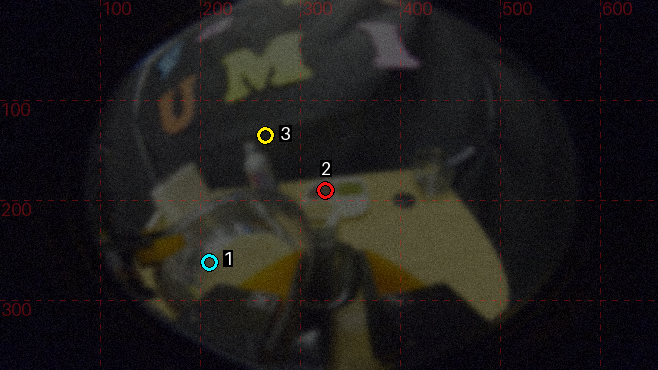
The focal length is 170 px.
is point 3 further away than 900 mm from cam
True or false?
false

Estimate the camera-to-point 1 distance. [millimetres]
201 mm

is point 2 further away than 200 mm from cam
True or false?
true

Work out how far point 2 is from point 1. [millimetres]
340 mm

